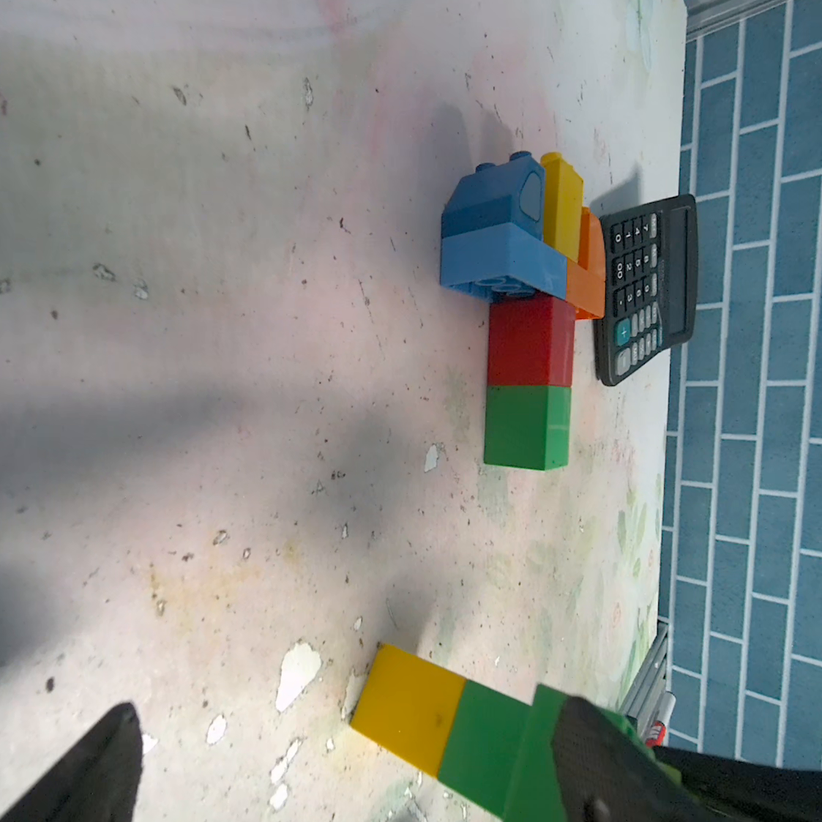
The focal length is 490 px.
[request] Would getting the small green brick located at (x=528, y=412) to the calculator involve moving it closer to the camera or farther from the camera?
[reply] Farther
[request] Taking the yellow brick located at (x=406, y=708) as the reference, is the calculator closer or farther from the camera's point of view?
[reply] Farther
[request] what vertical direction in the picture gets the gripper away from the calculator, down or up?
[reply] Down
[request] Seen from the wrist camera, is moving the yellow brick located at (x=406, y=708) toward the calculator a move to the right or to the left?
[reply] Right
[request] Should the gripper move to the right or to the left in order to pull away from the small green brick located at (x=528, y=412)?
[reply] Left
